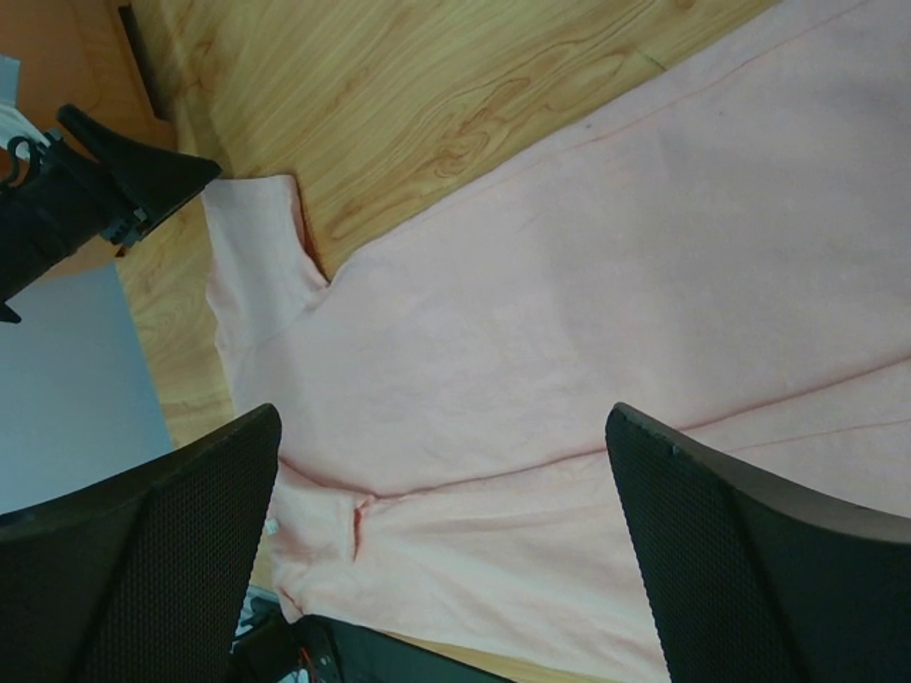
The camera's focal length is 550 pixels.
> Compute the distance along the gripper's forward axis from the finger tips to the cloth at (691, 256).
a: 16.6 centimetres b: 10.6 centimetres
b
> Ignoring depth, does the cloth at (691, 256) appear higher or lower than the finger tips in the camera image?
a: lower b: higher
b
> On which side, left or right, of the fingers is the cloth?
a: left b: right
b
